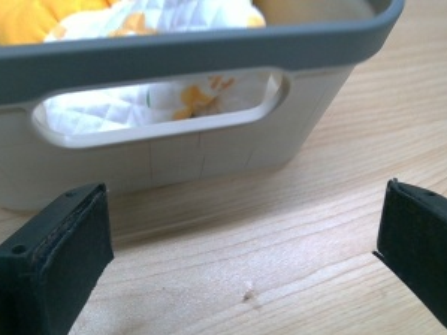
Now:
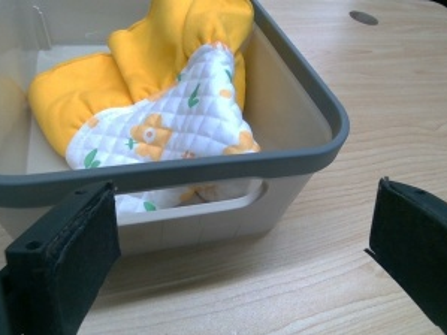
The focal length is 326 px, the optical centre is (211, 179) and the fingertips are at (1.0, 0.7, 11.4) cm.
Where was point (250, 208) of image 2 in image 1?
[265, 123]
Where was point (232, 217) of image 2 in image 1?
[241, 139]
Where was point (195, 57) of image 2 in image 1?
out of view
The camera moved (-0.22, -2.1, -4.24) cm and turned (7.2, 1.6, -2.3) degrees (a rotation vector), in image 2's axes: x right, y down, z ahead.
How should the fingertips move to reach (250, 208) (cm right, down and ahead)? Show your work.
Same point in image 1: (265, 123)
Lens distortion: small
With the camera's turn undone = (265, 123) rotated by (-7.2, -1.6, 2.3) degrees = (256, 167)
Shift in y = 167 - 208 = -41 px
Pixels from centre = 167 - 179 = -12 px
Depth = (focal length * move down - pixels from centre * move ahead) / shift = (326 * (-2.1) - (-12) * (-4.24)) / (-41) = (-684.6 - 50.88) / (-41) = -735.48 / (-41) = 17.9 cm
Right of the camera = (x - centre x) * depth / focal length = (250 - 211) * 17.9 / 326 = 2.1 cm
Down from the camera = (y - centre y) * depth / focal length = (208 - 179) * 17.9 / 326 = 1.6 cm
From the fingertips = (right, down, depth) - fingertips = (2.1, 1.6, 17.9) - (1.0, 0.7, 11.4) = (1.1, 0.9, 6.5) cm
Between the fingers? no
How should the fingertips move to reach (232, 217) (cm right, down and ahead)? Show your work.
Same point in image 1: (241, 139)
Lens distortion: small
With the camera's turn undone = (241, 139) rotated by (-7.2, -1.6, 2.3) degrees = (232, 181)
Shift in y = 181 - 217 = -36 px
Pixels from centre = 181 - 179 = 2 px
Depth = (focal length * move down - pixels from centre * move ahead) / shift = (326 * (-2.1) - 2 * (-4.24)) / (-36) = (-684.6 - (-8.48)) / (-36) = -676.12 / (-36) = 18.8 cm
Right of the camera = (x - centre x) * depth / focal length = (232 - 211) * 18.8 / 326 = 1.2 cm
Down from the camera = (y - centre y) * depth / focal length = (217 - 179) * 18.8 / 326 = 2.2 cm
From the fingertips = (right, down, depth) - fingertips = (1.2, 2.2, 18.8) - (1.0, 0.7, 11.4) = (0.2, 1.5, 7.4) cm
Between the fingers? no
